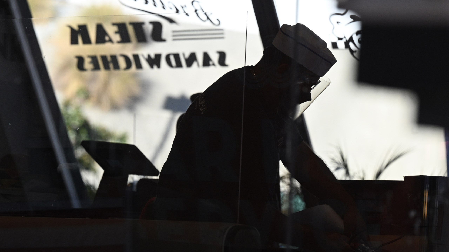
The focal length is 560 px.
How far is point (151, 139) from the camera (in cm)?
291.1
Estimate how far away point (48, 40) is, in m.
3.354
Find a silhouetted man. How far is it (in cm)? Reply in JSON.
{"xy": [254, 151], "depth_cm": 231.2}
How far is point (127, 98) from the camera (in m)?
3.158
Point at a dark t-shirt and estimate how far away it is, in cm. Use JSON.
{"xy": [223, 155], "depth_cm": 236.2}
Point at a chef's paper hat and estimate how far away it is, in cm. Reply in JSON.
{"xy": [305, 48], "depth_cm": 237.9}
